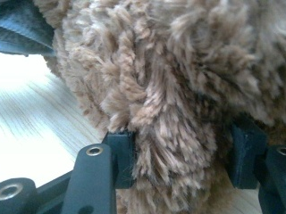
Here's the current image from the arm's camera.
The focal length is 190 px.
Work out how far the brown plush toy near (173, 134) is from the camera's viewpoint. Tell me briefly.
The brown plush toy near (173, 134) is at a depth of 7.2 centimeters.
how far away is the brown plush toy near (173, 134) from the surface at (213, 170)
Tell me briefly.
distance from the surface at (213, 170) to the brown plush toy near (173, 134) is roughly 2.5 centimeters
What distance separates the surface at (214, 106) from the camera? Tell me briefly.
The surface at (214, 106) is at a depth of 7.4 centimeters.
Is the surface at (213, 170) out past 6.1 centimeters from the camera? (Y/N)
Y.
